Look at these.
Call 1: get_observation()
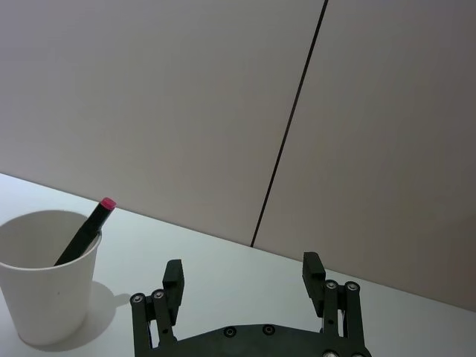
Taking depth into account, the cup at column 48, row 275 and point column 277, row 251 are thirty-three centimetres apart.
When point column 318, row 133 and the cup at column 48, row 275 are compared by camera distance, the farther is point column 318, row 133.
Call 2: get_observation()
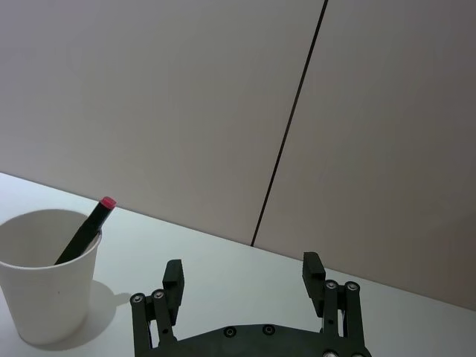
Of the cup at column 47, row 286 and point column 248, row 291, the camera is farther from point column 248, row 291.
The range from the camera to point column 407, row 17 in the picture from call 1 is thirty-one centimetres.
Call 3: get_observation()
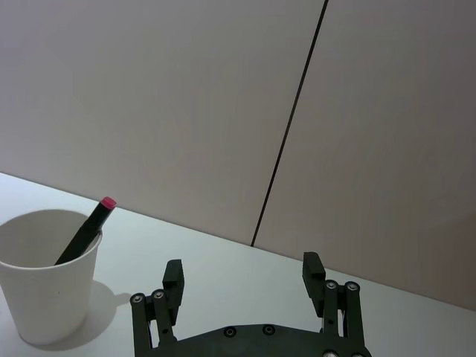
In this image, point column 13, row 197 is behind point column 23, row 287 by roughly twenty-four centimetres.
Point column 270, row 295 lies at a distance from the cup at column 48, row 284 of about twenty-seven centimetres.
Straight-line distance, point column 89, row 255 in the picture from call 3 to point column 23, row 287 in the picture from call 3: five centimetres.
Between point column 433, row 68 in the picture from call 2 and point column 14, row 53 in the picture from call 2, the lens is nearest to point column 433, row 68 in the picture from call 2.
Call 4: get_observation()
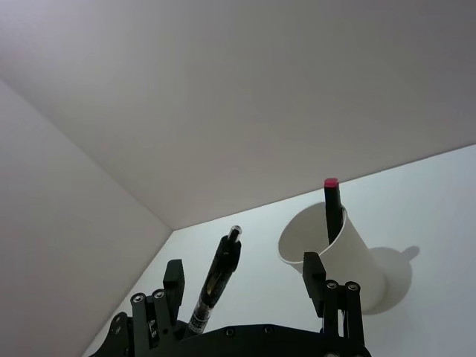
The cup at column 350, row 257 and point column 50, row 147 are eighty centimetres apart.
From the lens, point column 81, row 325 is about seventy-four centimetres away.
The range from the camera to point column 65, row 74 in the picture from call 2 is forty-three centimetres.
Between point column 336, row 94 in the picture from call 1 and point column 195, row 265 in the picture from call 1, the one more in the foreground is point column 336, row 94 in the picture from call 1.
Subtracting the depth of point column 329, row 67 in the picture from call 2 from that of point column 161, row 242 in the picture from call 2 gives ten centimetres.
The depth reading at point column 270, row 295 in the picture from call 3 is forty centimetres.
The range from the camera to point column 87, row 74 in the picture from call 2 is forty-two centimetres.
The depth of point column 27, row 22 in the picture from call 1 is forty-one centimetres.
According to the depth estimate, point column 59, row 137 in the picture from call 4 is eighty centimetres from the camera.
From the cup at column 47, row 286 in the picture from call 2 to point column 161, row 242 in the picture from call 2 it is twenty-two centimetres.
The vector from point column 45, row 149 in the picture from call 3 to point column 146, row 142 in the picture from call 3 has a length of nineteen centimetres.
